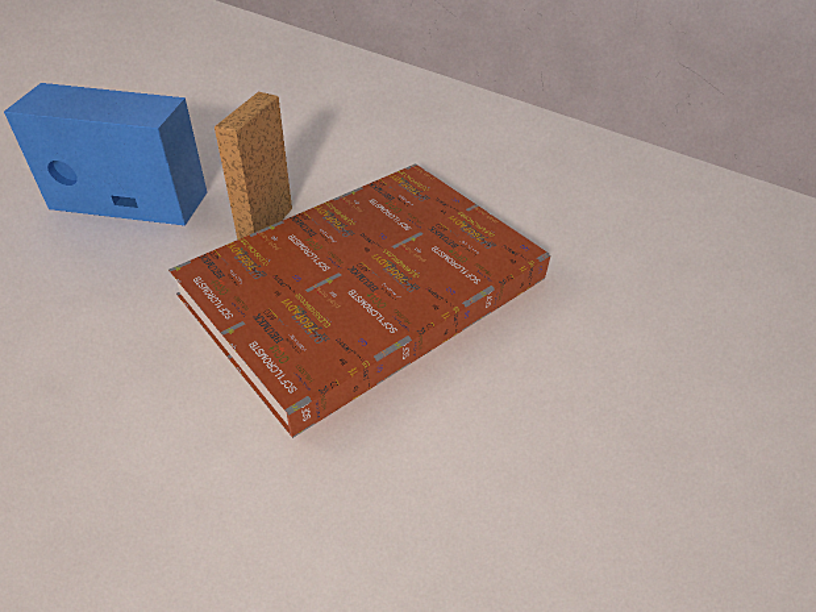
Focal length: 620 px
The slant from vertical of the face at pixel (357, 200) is 90°.
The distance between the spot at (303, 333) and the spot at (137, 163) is 16.8 cm.
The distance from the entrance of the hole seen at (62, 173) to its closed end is 0.7 cm.
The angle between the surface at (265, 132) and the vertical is 0°.
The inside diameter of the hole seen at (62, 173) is 1.9 cm.
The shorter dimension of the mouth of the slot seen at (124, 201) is 0.8 cm.
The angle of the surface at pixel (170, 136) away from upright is 0°.
